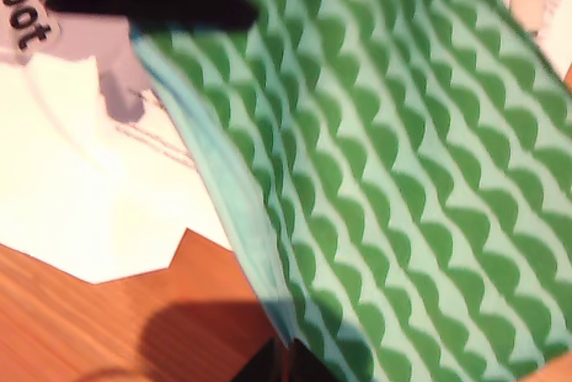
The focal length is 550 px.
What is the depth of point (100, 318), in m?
0.268
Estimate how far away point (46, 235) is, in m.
0.281
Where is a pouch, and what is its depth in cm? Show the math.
Location: (402, 150)
Edges: (242, 265), (530, 37)
Apparent size = sqrt((530 - 242)^2 + (265 - 37)^2) = 367 px
True size: about 17.9 cm
Depth = focal length * true size / apparent size = 550 * 17.9 / 367 = 26.8 cm
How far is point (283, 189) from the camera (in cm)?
24.7
